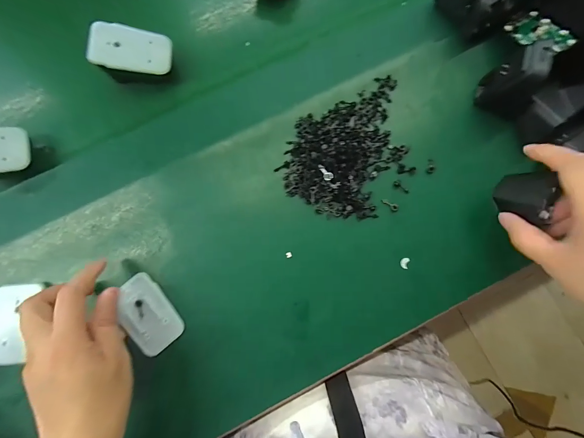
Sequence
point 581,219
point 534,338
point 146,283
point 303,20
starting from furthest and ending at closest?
1. point 534,338
2. point 303,20
3. point 146,283
4. point 581,219

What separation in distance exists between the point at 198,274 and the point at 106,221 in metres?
0.099

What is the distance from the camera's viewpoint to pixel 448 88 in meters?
0.308

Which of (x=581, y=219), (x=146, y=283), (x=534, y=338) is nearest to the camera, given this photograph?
(x=581, y=219)

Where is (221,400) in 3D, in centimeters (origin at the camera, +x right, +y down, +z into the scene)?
(-6.7, 17.3, 28.2)

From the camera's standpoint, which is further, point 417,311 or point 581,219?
point 417,311

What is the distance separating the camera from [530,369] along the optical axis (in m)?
0.885

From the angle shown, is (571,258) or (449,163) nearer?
(571,258)

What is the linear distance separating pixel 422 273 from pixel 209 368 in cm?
22.9

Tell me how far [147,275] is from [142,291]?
15mm

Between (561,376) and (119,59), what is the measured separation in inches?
48.32

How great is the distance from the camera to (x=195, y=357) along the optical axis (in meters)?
0.281

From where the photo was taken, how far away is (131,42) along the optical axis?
0.903ft

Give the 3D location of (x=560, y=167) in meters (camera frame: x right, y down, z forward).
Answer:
(0.191, -0.037, 0.210)

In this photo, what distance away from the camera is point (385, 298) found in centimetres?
30.3

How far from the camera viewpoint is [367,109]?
0.299 meters

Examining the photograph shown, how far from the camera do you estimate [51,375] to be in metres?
0.193

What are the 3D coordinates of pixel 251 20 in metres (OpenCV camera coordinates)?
(-0.044, -0.212, 0.316)

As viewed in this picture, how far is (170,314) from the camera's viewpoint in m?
0.270

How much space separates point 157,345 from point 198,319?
40 millimetres

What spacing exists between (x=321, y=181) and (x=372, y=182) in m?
0.053

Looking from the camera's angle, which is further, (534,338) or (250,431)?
(534,338)

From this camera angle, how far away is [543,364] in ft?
2.829
